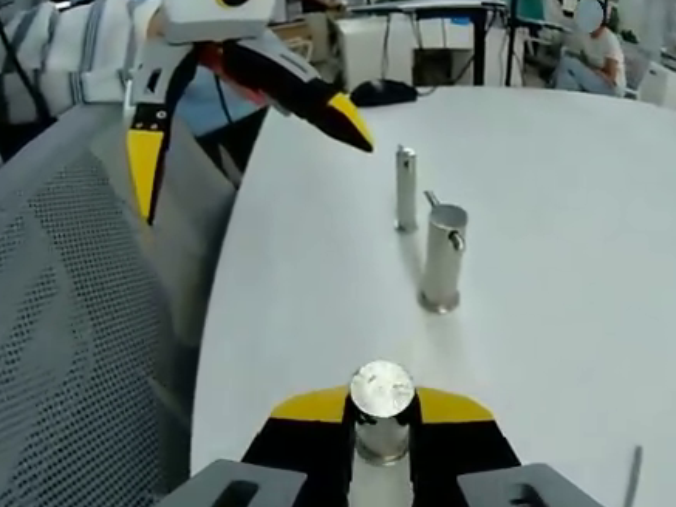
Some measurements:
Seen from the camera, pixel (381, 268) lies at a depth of 219 millimetres.
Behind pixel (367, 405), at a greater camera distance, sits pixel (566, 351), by 55 millimetres.
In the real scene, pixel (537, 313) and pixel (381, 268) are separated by 107 millimetres, point to point.
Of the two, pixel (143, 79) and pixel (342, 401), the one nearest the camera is pixel (342, 401).
